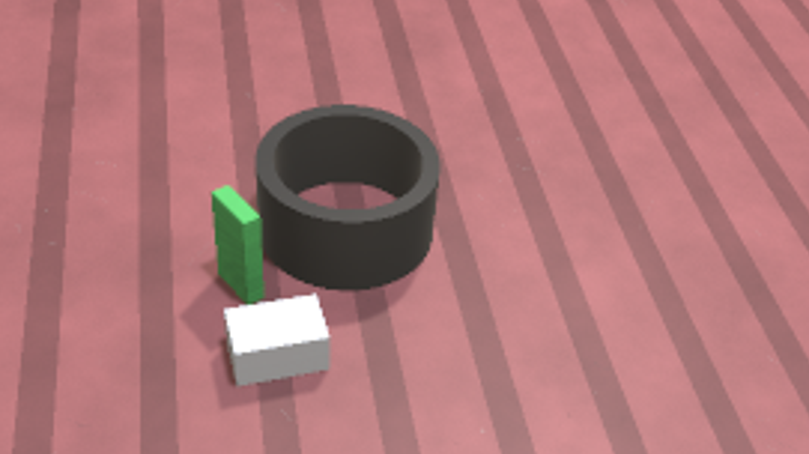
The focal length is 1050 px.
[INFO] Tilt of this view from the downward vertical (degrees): 47
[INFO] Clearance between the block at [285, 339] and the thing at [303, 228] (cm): 2.6
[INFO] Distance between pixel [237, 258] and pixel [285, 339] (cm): 5.4
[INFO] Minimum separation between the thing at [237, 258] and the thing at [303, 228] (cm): 1.8
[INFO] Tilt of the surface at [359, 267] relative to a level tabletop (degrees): 90
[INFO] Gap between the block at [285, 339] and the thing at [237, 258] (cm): 2.1
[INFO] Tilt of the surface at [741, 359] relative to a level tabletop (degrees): 0
